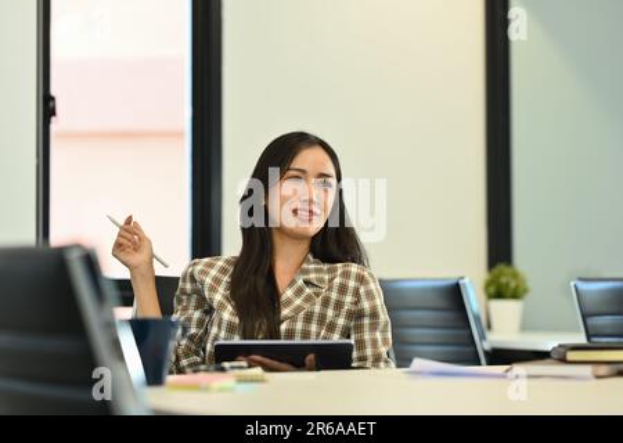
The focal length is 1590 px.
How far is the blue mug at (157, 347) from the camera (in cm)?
250.3
